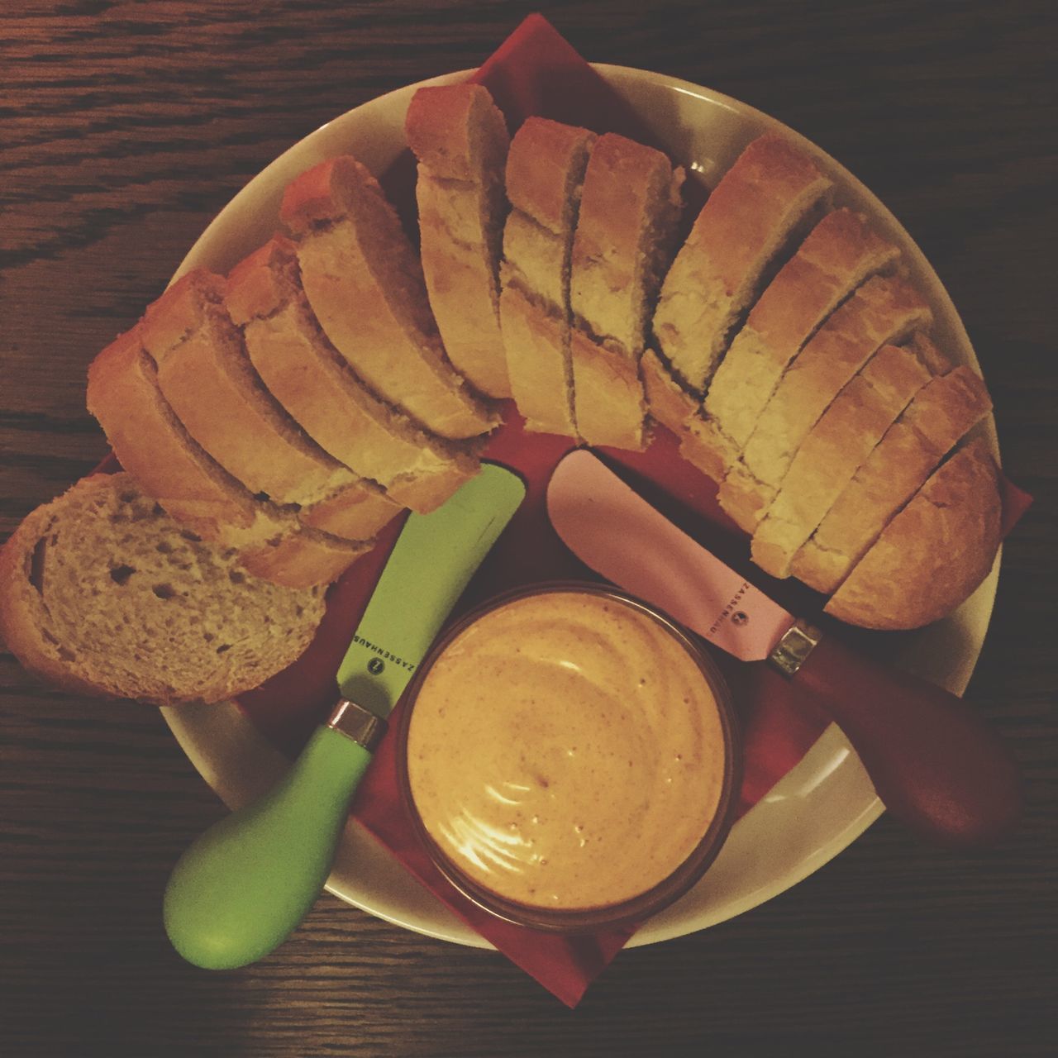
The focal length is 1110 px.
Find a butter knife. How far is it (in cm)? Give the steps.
Pixel: (332, 765)
Edge pixels: (197, 964), (502, 469)
Size in pixels = √((502 − 197)² + (964 − 469)²) = 581 px
Physical size ≈ 13.8 cm
Depth = focal length × physical size / size in pixels = 1110 × 13.8 / 581 = 26.4 cm
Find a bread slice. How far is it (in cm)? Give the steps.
Pixel: (540, 270)
Edge pixels: (540, 431), (544, 121)
Size in pixels = √((544 − 540)² + (431 − 121)²) = 310 px
Physical size ≈ 6.7 cm
Depth = focal length × physical size / size in pixels = 1110 × 6.7 / 310 = 24.0 cm
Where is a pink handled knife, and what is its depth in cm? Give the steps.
Pixel: (836, 679)
Edge pixels: (554, 478), (1017, 821)
Size in pixels = √((1017 − 554)² + (821 − 478)²) = 576 px
Physical size ≈ 13.2 cm
Depth = focal length × physical size / size in pixels = 1110 × 13.2 / 576 = 25.4 cm
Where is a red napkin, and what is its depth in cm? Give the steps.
Pixel: (543, 555)
Edge pixels: (536, 978), (573, 52)
Size in pixels = √((573 − 536)² + (978 − 52)²) = 927 px
Physical size ≈ 22.9 cm
Depth = focal length × physical size / size in pixels = 1110 × 22.9 / 927 = 27.4 cm
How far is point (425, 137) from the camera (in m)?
0.239
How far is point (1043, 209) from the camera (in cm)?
27.9
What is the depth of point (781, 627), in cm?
26.9
